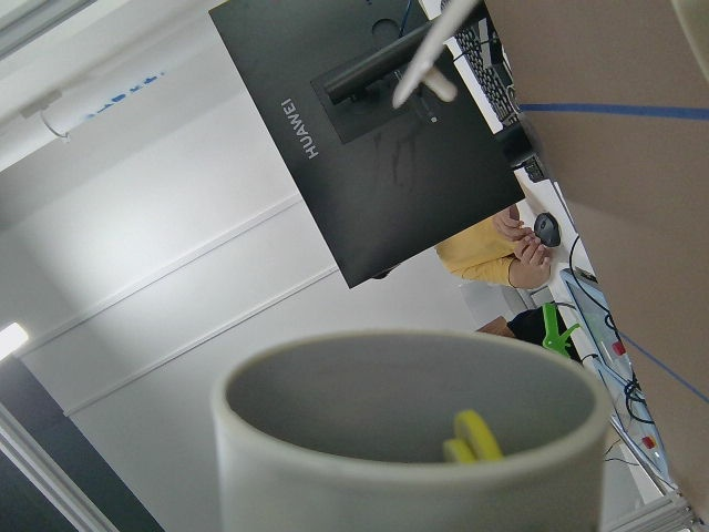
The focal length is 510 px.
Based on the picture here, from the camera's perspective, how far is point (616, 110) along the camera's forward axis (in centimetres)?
49.8

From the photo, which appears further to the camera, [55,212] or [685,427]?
[55,212]

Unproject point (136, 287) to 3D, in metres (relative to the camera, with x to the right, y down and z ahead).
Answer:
(-1.166, 0.124, 2.726)

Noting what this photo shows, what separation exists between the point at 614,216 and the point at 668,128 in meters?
0.206

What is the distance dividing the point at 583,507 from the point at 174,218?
2.752 m

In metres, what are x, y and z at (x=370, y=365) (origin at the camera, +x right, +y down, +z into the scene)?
(0.004, 0.029, 0.149)

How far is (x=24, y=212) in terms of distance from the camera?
2597 mm

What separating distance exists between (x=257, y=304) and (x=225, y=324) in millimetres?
211

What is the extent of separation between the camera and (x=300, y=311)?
2824 millimetres

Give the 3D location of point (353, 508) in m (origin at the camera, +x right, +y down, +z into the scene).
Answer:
(0.000, 0.039, 0.083)

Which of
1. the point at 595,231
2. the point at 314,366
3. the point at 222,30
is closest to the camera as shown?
the point at 314,366

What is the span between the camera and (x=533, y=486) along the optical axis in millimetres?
87

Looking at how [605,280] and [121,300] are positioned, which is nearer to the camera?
[605,280]

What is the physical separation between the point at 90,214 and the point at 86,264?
0.267 meters

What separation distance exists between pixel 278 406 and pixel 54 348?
10.279ft

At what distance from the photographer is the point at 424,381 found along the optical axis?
0.489 feet

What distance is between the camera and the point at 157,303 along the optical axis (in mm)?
2759

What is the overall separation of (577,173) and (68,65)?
2204 millimetres

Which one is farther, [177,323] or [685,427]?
[177,323]

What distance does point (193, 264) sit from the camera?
271.9 cm

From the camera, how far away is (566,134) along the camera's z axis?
0.632 metres

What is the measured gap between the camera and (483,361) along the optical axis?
141 mm

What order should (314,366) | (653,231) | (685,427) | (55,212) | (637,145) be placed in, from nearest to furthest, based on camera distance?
(314,366) < (637,145) < (653,231) < (685,427) < (55,212)
